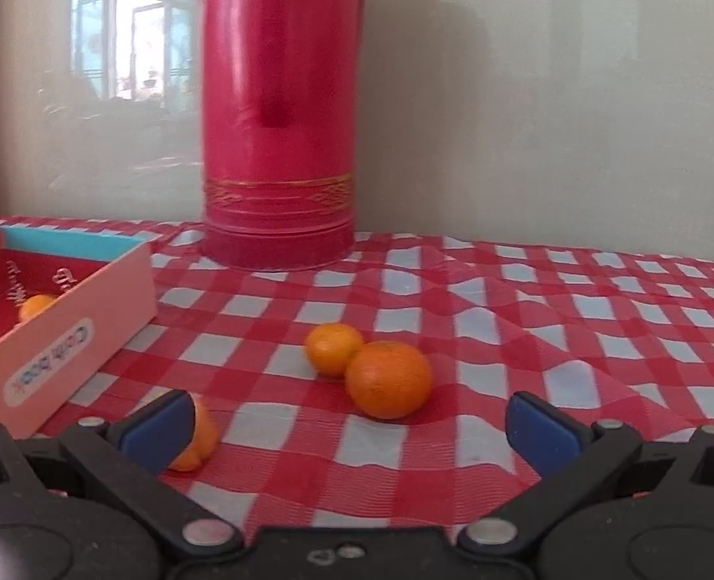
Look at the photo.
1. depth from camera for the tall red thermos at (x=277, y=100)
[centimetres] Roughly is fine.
35
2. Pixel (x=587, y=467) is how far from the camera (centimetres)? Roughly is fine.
7
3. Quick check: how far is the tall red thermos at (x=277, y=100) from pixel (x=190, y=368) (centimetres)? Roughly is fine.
22
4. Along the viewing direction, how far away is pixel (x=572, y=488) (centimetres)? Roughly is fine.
7
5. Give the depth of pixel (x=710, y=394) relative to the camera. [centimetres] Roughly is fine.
25
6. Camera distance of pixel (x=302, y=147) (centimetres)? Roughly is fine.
39
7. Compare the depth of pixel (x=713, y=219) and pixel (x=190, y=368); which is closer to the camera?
pixel (x=190, y=368)
